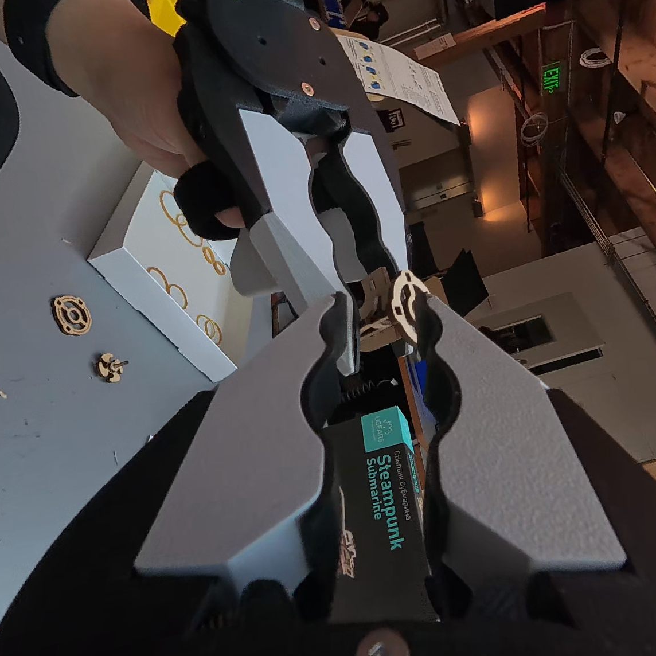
1. Is the point at column 183, row 442 more remote from the camera than the point at column 437, row 571? True or false?
False
2. So is the point at column 259, row 308 further from the camera than 110 centimeters, would you say? True or false?
False
3. What's the camera's distance to the point at column 73, row 188, in cm?
40.1
4. In this image, is the point at column 287, row 202 over 10 centimeters away from the camera? True or false?
True
